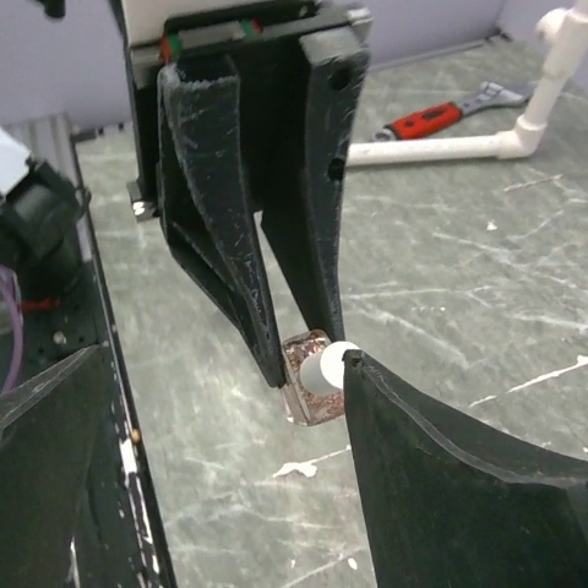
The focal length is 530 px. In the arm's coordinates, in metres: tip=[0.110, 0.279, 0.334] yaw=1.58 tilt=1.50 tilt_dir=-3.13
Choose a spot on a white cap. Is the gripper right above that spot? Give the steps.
White cap: pixel (322, 373)
Spot straight below the gripper: (250, 563)
Gap right in the picture ≈ 0.032 m
Gap up in the picture ≈ 0.009 m
Picture right, in the arm's axes = (cos(yaw), sin(yaw)) = (cos(1.58), sin(1.58)) = (-0.009, 1.000)
Picture up, in the arm's axes = (-sin(yaw), cos(yaw)) = (-1.000, -0.009)
Move = gap right * picture right + gap up * picture up = 0.032 * (-0.009, 1.000) + 0.009 * (-1.000, -0.009) = (-0.009, 0.032) m
Goal = tip + move = (0.110, 0.279) + (-0.009, 0.032) = (0.101, 0.311) m
Distance to move = sqrt((-0.009)^2 + 0.032^2) = 0.033 m
Lined up (within 0.02 m)? 0.033 >= 0.02, so no
